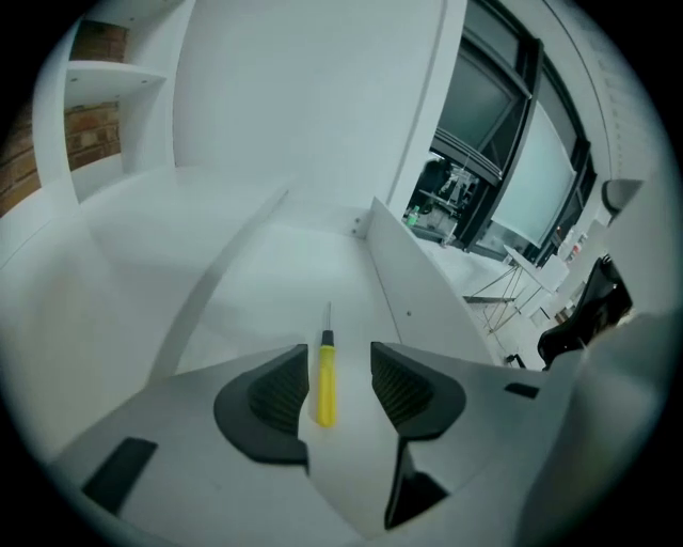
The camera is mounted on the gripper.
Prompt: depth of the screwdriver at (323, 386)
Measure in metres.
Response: Estimated at 0.142 metres.

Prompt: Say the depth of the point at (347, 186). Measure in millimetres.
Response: Around 636 millimetres.

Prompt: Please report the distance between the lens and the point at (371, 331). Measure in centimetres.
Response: Roughly 22.0 centimetres.

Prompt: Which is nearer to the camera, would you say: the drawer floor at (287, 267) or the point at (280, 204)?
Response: The drawer floor at (287, 267) is nearer the lens.

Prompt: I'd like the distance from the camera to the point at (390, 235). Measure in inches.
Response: Roughly 11.3 inches from the viewpoint.

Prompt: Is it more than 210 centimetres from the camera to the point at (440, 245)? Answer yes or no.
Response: No.

